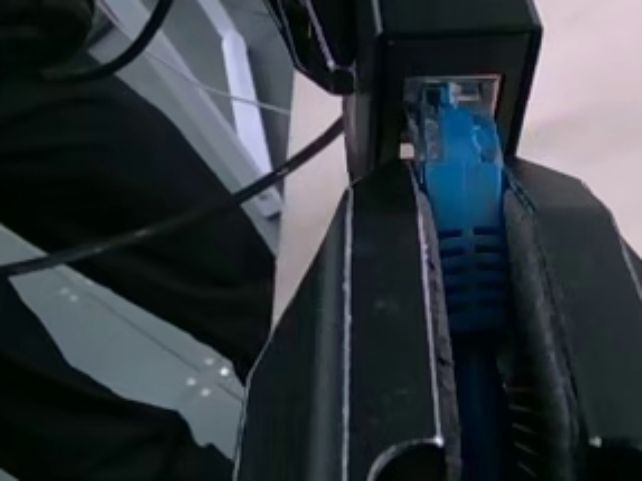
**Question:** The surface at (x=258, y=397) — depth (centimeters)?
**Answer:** 6.8

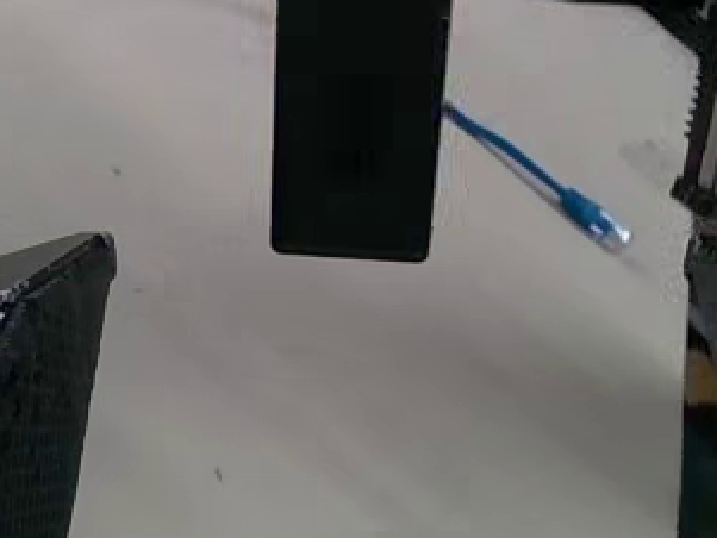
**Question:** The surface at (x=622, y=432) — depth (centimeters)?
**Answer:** 32.9

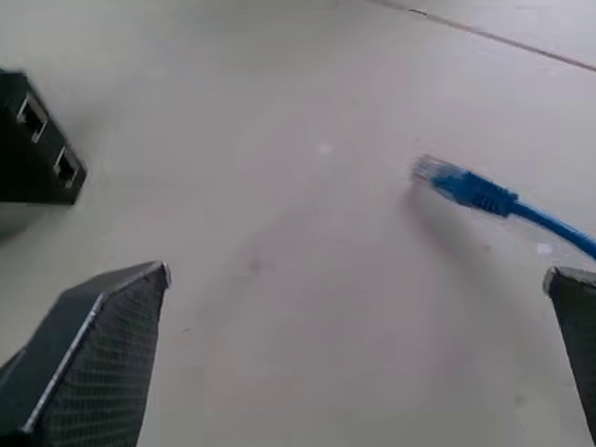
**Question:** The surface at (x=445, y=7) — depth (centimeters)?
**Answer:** 27.6

